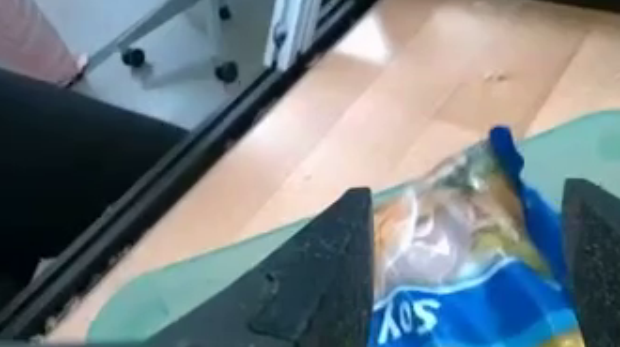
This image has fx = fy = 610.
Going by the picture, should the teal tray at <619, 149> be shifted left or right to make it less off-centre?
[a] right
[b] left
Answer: [b]
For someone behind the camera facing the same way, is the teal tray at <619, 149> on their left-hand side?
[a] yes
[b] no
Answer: [b]
